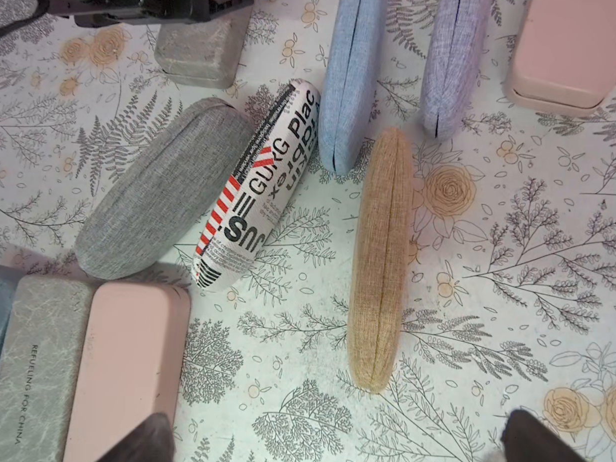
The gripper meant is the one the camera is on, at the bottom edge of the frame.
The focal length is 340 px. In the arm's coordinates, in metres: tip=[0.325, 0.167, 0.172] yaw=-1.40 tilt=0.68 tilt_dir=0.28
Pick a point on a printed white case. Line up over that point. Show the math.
Printed white case: at (256, 183)
Where the gripper would land: (354, 375)
Gap right in the picture ≈ -0.068 m
Gap up in the picture ≈ 0.119 m
Picture right, in the arm's axes = (cos(yaw), sin(yaw)) = (cos(-1.40), sin(-1.40)) = (0.170, -0.985)
Picture up, in the arm's axes = (-sin(yaw), cos(yaw)) = (0.985, 0.170)
Move = gap right × picture right + gap up × picture up = -0.068 × (0.170, -0.985) + 0.119 × (0.985, 0.170) = (0.106, 0.087) m
Target = tip + move = (0.325, 0.167) + (0.106, 0.087) = (0.431, 0.254) m
Distance to move = √(0.106² + 0.087²) = 0.137 m
Lined up already (within 0.02 m)? 0.137 ≥ 0.02, so no
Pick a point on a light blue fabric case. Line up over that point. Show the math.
Light blue fabric case: at (353, 52)
Where the gripper would land: (354, 375)
Gap right in the picture ≈ 0.002 m
Gap up in the picture ≈ 0.199 m
Picture right, in the arm's axes = (cos(yaw), sin(yaw)) = (cos(-1.40), sin(-1.40)) = (0.170, -0.985)
Picture up, in the arm's axes = (-sin(yaw), cos(yaw)) = (0.985, 0.170)
Move = gap right × picture right + gap up × picture up = 0.002 × (0.170, -0.985) + 0.199 × (0.985, 0.170) = (0.196, 0.032) m
Target = tip + move = (0.325, 0.167) + (0.196, 0.032) = (0.521, 0.199) m
Distance to move = √(0.196² + 0.032²) = 0.199 m
Lined up already (within 0.02 m)? 0.199 ≥ 0.02, so no
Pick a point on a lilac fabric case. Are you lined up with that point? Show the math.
Lilac fabric case: at (455, 42)
Where the gripper would land: (354, 375)
Gap right in the picture ≈ 0.069 m
Gap up in the picture ≈ 0.200 m
Picture right, in the arm's axes = (cos(yaw), sin(yaw)) = (cos(-1.40), sin(-1.40)) = (0.170, -0.985)
Picture up, in the arm's axes = (-sin(yaw), cos(yaw)) = (0.985, 0.170)
Move = gap right × picture right + gap up × picture up = 0.069 × (0.170, -0.985) + 0.200 × (0.985, 0.170) = (0.209, -0.034) m
Target = tip + move = (0.325, 0.167) + (0.209, -0.034) = (0.534, 0.133) m
Distance to move = √(0.209² + (-0.034)²) = 0.212 m
Lined up (within 0.02 m)? 0.212 ≥ 0.02, so no
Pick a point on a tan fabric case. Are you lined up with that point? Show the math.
Tan fabric case: at (381, 260)
Where the gripper would land: (354, 375)
Gap right in the picture ≈ 0.017 m
Gap up in the picture ≈ 0.063 m
Picture right, in the arm's axes = (cos(yaw), sin(yaw)) = (cos(-1.40), sin(-1.40)) = (0.170, -0.985)
Picture up, in the arm's axes = (-sin(yaw), cos(yaw)) = (0.985, 0.170)
Move = gap right × picture right + gap up × picture up = 0.017 × (0.170, -0.985) + 0.063 × (0.985, 0.170) = (0.065, -0.006) m
Target = tip + move = (0.325, 0.167) + (0.065, -0.006) = (0.390, 0.161) m
Distance to move = √(0.065² + (-0.006)²) = 0.065 m
Lined up (within 0.02 m)? 0.065 ≥ 0.02, so no
